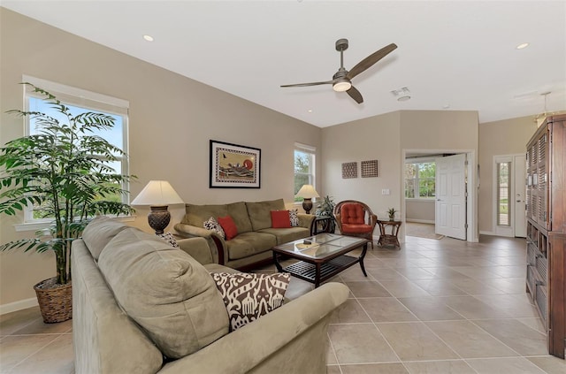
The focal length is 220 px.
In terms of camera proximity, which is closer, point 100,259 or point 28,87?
point 100,259

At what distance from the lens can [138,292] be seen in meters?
0.69

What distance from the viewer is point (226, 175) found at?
3842 mm

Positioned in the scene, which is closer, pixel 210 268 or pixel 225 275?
pixel 225 275

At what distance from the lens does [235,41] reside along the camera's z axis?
97.3 inches

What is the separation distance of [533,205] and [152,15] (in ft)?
13.2

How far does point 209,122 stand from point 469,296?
4096 millimetres

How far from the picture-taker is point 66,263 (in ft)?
7.16

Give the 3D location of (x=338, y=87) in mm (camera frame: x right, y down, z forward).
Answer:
(586, -1060, 2365)

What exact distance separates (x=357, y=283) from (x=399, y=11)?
2900 millimetres

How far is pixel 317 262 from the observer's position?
2.24 meters

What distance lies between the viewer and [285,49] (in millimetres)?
2590

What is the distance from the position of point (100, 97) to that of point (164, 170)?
1070 millimetres

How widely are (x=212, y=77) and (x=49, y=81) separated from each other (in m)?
1.78

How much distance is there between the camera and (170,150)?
3178 mm

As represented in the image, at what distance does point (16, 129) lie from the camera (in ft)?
7.00

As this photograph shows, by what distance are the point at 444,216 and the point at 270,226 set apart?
14.0 ft

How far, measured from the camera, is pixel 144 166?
2.93 metres

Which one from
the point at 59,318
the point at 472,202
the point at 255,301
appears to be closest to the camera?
the point at 255,301

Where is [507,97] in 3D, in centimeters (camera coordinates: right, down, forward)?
(400, -160, 398)

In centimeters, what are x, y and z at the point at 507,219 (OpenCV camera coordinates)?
(529, 77, 527)

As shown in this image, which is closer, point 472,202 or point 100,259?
point 100,259

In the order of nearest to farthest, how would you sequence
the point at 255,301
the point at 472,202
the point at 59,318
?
the point at 255,301
the point at 59,318
the point at 472,202
